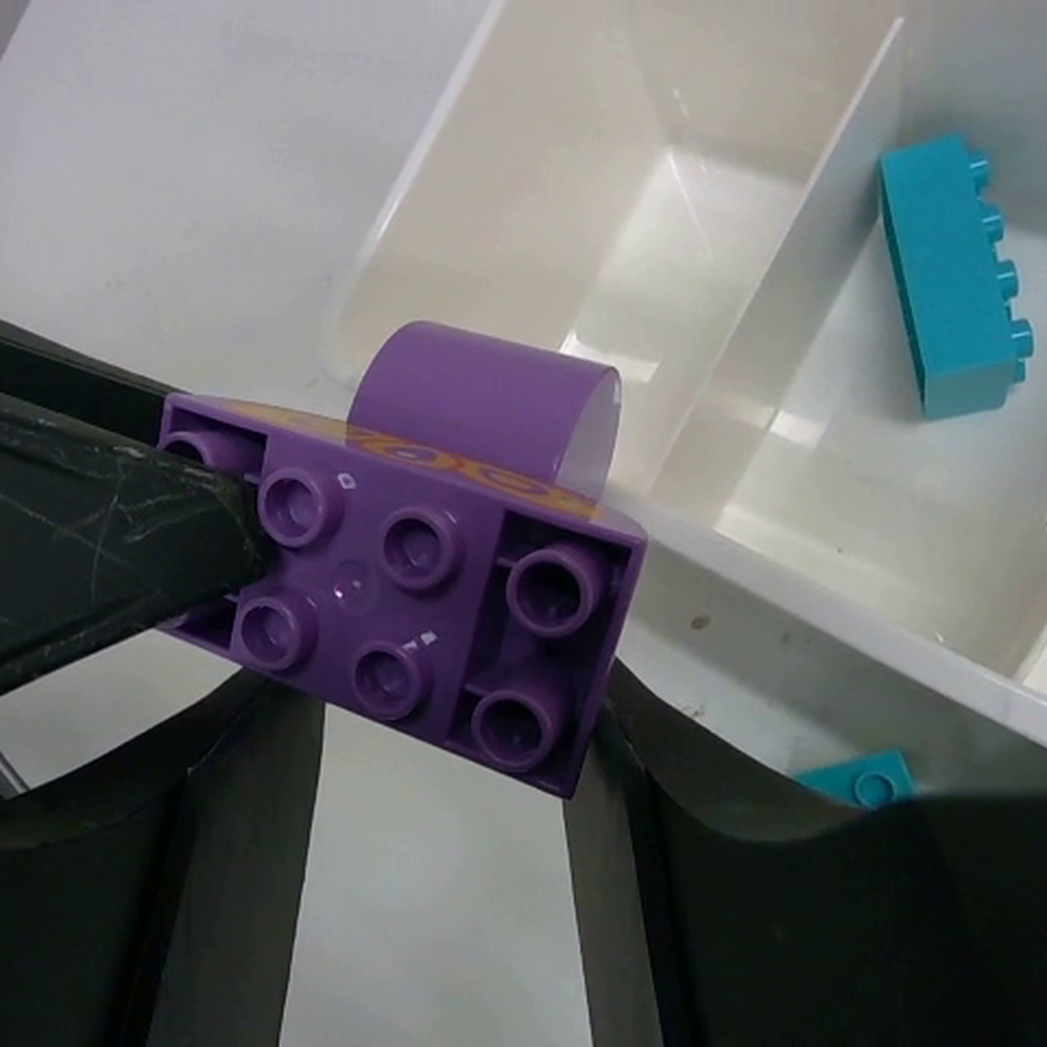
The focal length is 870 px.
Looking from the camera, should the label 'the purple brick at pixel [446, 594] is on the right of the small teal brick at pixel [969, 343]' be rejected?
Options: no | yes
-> yes
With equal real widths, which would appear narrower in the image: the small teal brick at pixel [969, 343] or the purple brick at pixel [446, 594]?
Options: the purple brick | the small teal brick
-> the small teal brick
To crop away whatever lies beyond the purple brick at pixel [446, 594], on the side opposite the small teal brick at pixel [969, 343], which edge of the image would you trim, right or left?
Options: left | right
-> left
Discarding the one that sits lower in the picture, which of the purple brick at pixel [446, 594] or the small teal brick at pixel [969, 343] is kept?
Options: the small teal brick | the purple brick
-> the small teal brick
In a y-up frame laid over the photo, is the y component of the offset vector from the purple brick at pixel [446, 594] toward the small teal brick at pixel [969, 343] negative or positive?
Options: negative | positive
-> positive
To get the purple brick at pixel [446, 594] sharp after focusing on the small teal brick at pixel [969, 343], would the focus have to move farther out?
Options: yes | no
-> no
